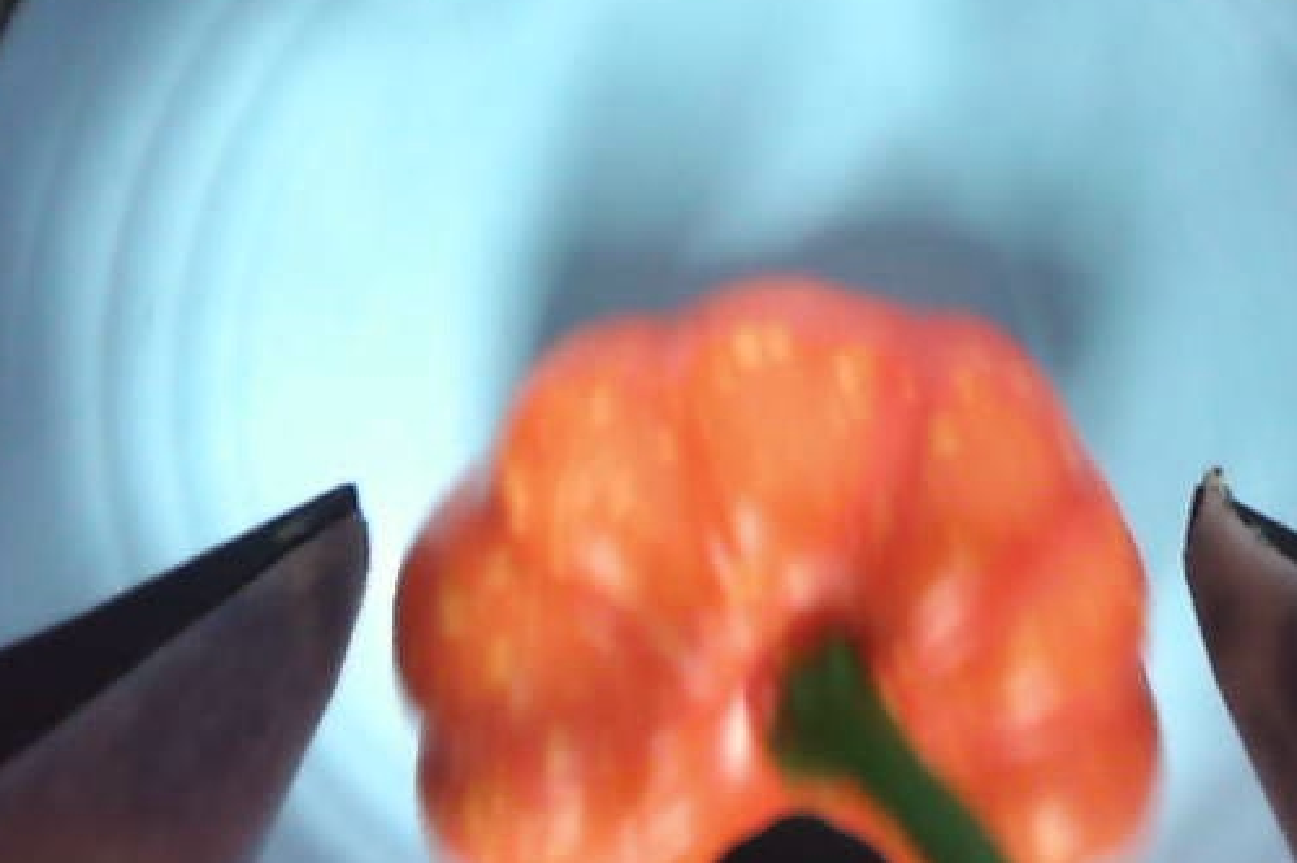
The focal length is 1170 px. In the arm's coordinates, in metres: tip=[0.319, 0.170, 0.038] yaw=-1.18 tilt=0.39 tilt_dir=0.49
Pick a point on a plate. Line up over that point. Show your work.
Plate: pixel (515, 6)
Spot straight below the gripper: (781, 516)
Gap right in the picture ≈ -0.037 m
Gap up in the picture ≈ 0.063 m
Picture right, in the arm's axes = (cos(yaw), sin(yaw)) = (cos(-1.18), sin(-1.18)) = (0.381, -0.925)
Picture up, in the arm's axes = (-sin(yaw), cos(yaw)) = (0.925, 0.381)
Move = gap right × picture right + gap up × picture up = -0.037 × (0.381, -0.925) + 0.063 × (0.925, 0.381) = (0.044, 0.058) m
Target = tip + move = (0.319, 0.170) + (0.044, 0.058) = (0.363, 0.228) m
Length of the move = √(0.044² + 0.058²) = 0.073 m
Lined up already (within 0.02 m)? 0.073 ≥ 0.02, so no
